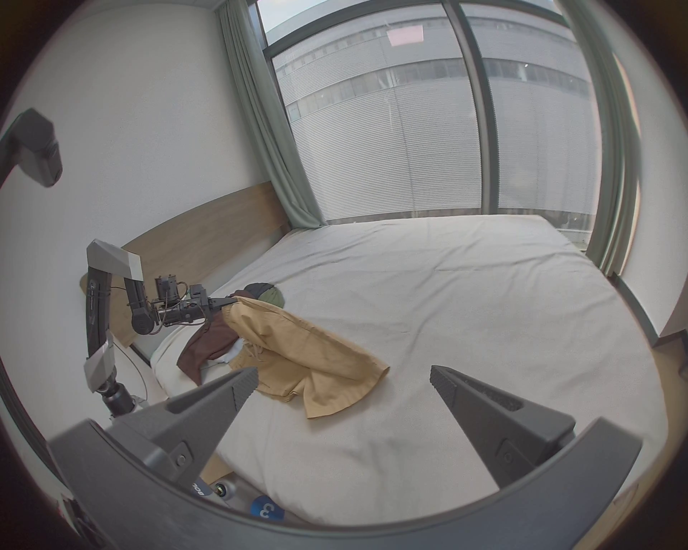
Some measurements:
Which one is more distant from the lens: point (419, 274) or point (341, 232)? Reply in plain English. Point (341, 232), by depth.
What's the z-distance of point (374, 307) from the camera? Reply in plain English. 58.8 centimetres, roughly.
Point (433, 344) is it farther from camera than point (429, 295)? True or false? false
What's the distance to point (341, 239) from the camera position? Reply in plain English. About 117.0 centimetres.
depth from camera for point (403, 354)
Reply in plain English. 42.1 centimetres.
What's the straight distance from point (341, 232) over to point (403, 354)? Reply in plain English. 99.7 centimetres
